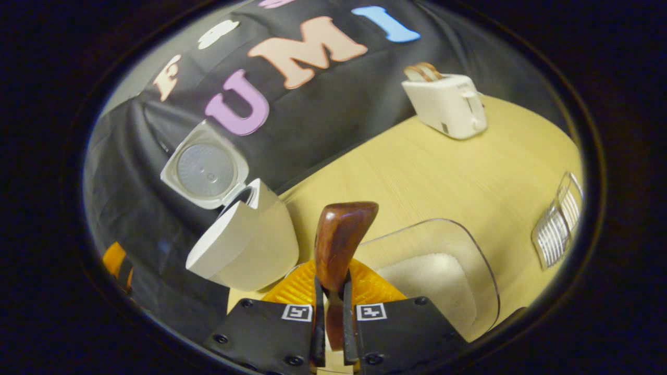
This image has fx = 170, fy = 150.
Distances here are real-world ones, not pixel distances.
- measured distance the point at x=299, y=165 to the point at x=240, y=155: 344 millimetres.
- the point at x=299, y=165 depth value: 730 millimetres.
- the point at x=435, y=192 depth estimate: 271 millimetres.
- depth of the point at x=408, y=274: 192 millimetres.
- farther item, the point at x=462, y=215 vs the point at x=325, y=188: The point at x=325, y=188.
- depth to the point at x=240, y=155: 402 millimetres.
- the point at x=420, y=150 distance from viewpoint: 377 millimetres.
